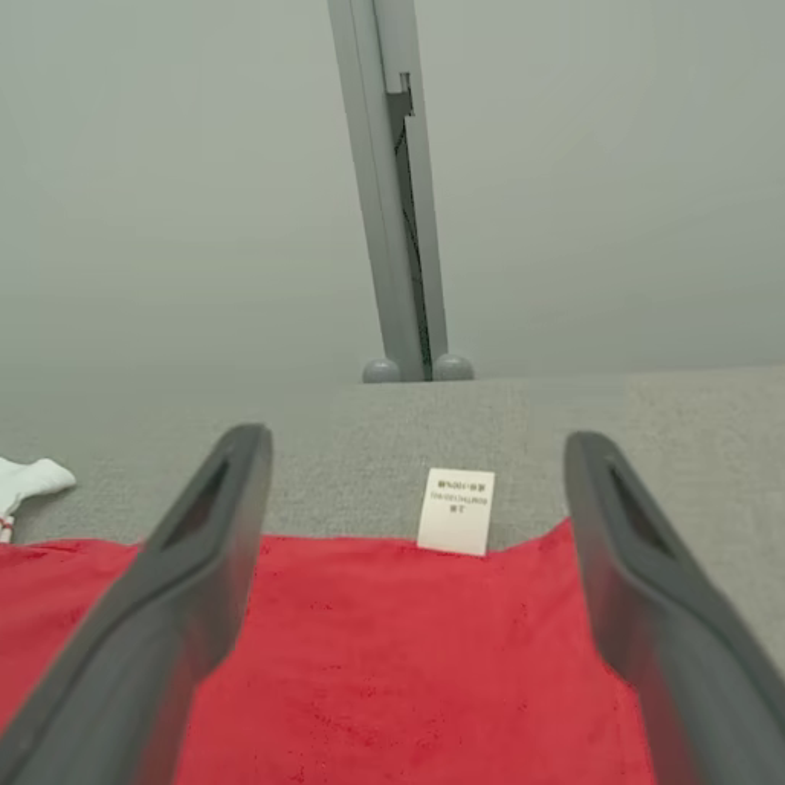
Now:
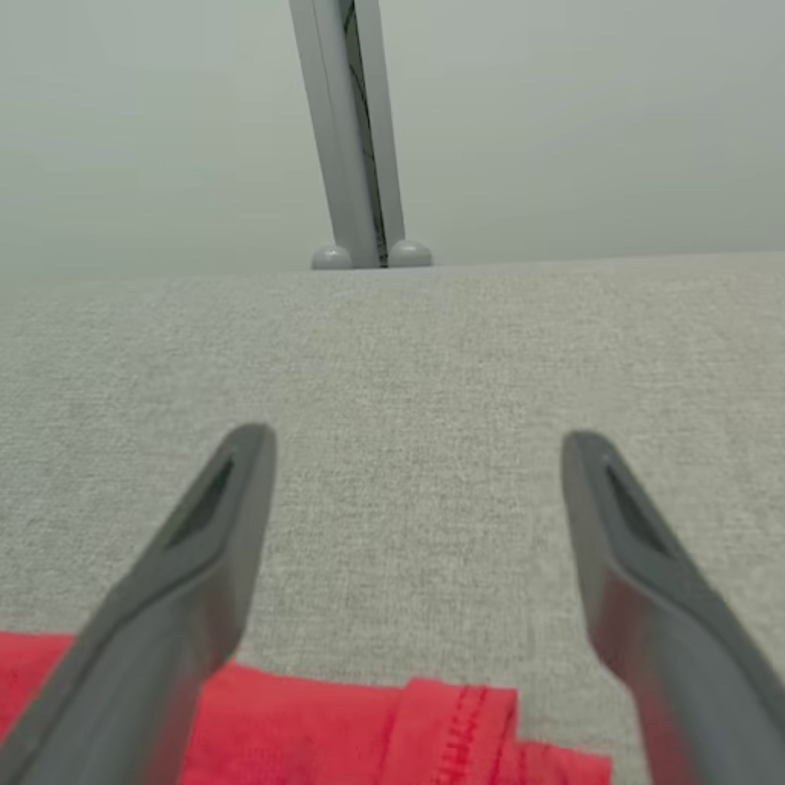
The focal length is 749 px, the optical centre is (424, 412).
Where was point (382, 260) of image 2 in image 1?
[427, 372]
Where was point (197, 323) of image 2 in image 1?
[296, 429]
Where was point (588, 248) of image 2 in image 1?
[615, 360]
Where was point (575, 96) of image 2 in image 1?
[600, 231]
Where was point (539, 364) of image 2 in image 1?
hidden
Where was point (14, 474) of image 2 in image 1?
hidden
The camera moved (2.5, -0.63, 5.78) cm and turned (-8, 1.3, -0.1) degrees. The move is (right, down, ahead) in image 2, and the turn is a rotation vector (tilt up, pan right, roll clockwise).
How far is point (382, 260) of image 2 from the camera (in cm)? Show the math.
Same point in image 1: (427, 372)
Lens distortion: small
Without the rotation = (427, 372) rotated by (8, -1.3, 0.1) degrees = (410, 266)
Parallax in x = 410 - 382 = 28 px
Pixels from centre = 410 - 424 = -14 px
Depth = (focal length · move right - pixels from centre · move ahead) / parallax = (749 · 2.5 - (-14) · 5.78) / 28 = (1872.5 - (-80.92)) / 28 = 1953.42 / 28 = 69.8 cm
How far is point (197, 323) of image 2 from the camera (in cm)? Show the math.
Same point in image 1: (296, 429)
Lens distortion: small
Without the rotation = (296, 429) rotated by (8, -1.3, 0.1) degrees = (278, 324)
Parallax in x = 278 - 197 = 81 px
Pixels from centre = 278 - 424 = -146 px
Depth = (focal length · move right - pixels from centre · move ahead) / parallax = (749 · 2.5 - (-146) · 5.78) / 81 = (1872.5 - (-843.88)) / 81 = 2716.38 / 81 = 33.5 cm
